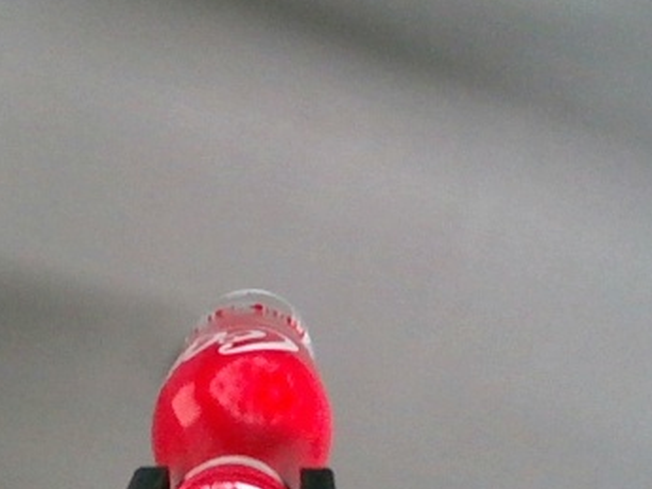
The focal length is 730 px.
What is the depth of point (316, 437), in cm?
18.2
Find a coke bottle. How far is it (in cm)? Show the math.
Pixel: (242, 420)
Edges: (157, 463), (326, 463)
Apparent size = 326 - 157 = 169 px
True size ~ 4.2 cm
Depth = focal length * true size / apparent size = 730 * 4.2 / 169 = 18.1 cm
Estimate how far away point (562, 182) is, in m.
0.684
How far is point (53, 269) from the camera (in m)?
0.649
